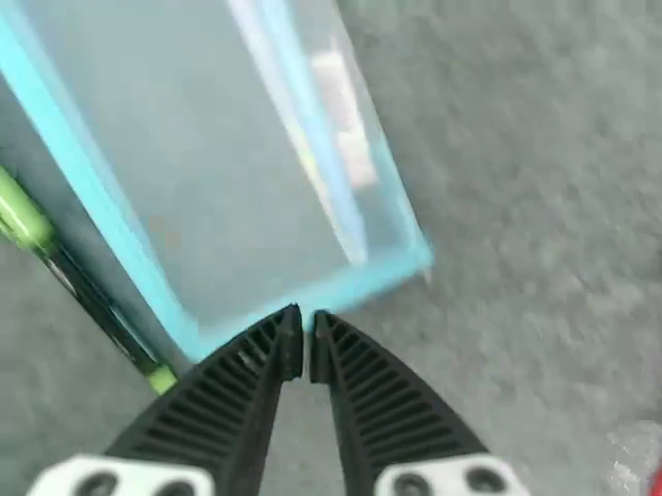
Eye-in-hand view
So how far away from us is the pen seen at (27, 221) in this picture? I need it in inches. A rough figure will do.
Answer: 7 inches
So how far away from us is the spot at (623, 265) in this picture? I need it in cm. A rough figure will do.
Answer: 28 centimetres
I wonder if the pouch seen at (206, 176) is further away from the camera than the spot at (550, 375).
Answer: no
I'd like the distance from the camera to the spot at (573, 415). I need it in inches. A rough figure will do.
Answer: 11 inches
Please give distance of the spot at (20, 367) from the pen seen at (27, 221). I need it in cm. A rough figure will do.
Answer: 6 centimetres
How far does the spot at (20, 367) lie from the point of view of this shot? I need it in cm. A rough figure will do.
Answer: 20 centimetres
